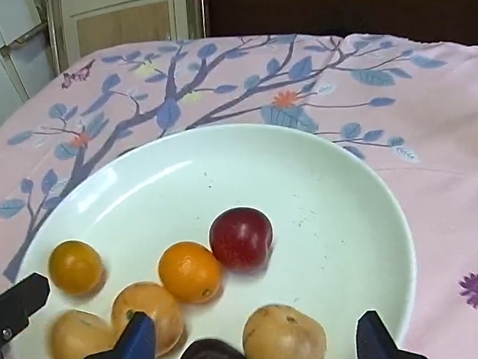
Input: In the picture, would the dark fruit at (242, 231) be moved right or left to get to the plate at (343, 251)?
Output: right
Input: if the fingers only open to 2 centimeters, is the dark fruit at (242, 231) too wide for them?
Output: yes
